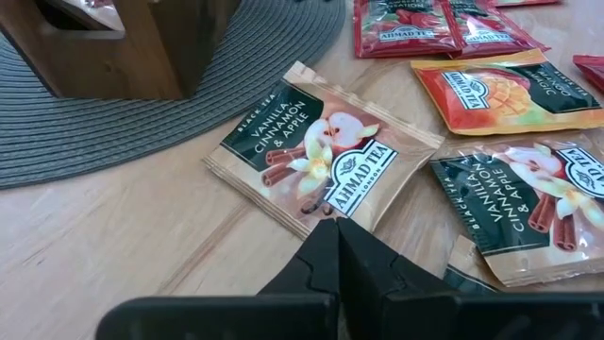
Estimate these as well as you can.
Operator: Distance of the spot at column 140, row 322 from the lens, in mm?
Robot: 36 mm
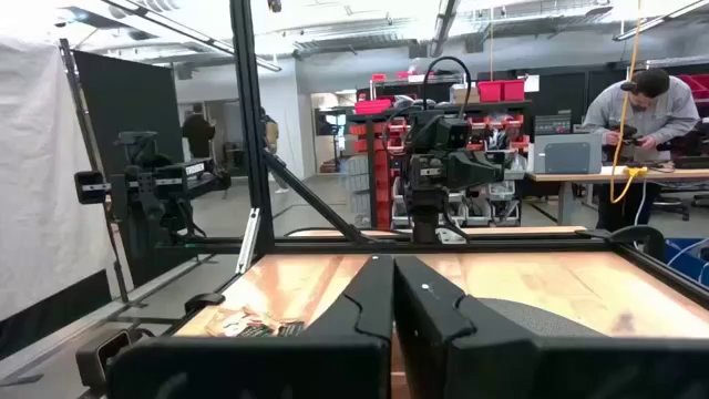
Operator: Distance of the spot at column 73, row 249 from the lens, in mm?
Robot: 2197 mm
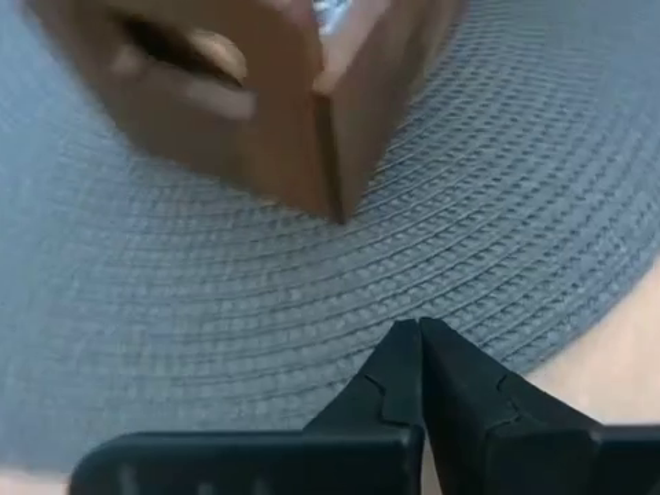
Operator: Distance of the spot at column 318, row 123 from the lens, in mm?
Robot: 95 mm
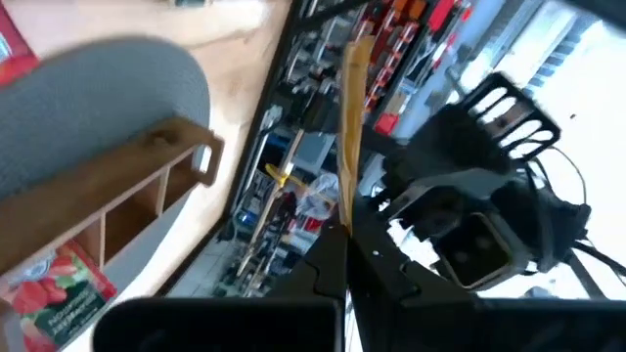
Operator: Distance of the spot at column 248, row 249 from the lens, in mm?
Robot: 3326 mm
